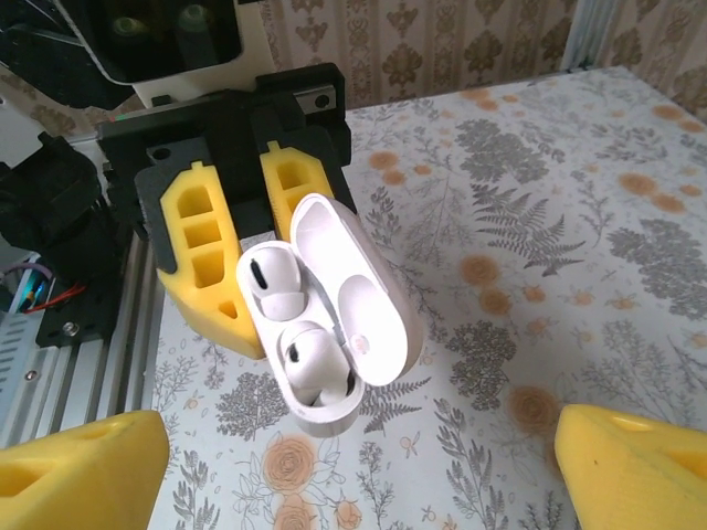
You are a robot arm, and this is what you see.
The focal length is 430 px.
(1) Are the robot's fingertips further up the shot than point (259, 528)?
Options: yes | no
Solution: yes
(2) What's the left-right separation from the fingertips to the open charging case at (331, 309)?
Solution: 0.8 cm left
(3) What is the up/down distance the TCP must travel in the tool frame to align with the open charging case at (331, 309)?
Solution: 1.0 cm up
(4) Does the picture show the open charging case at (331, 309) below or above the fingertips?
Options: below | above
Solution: above
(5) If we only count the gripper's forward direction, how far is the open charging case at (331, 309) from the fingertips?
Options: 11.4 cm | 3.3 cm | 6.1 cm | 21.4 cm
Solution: 3.3 cm
